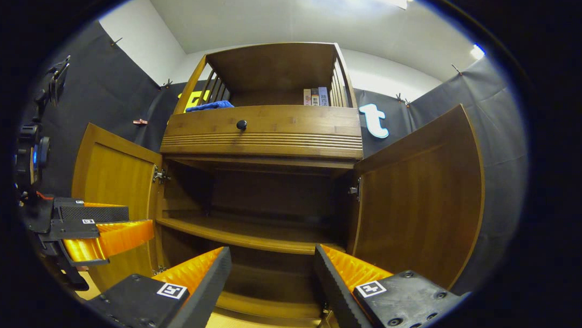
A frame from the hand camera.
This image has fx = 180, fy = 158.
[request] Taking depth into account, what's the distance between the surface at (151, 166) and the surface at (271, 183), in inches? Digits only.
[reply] 19.6
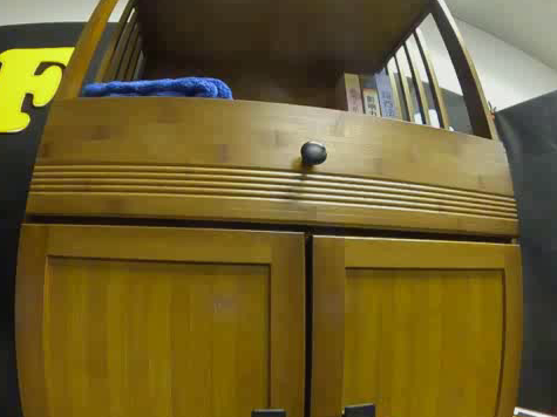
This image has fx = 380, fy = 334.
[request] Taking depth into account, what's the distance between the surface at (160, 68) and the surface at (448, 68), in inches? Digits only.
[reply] 44.6
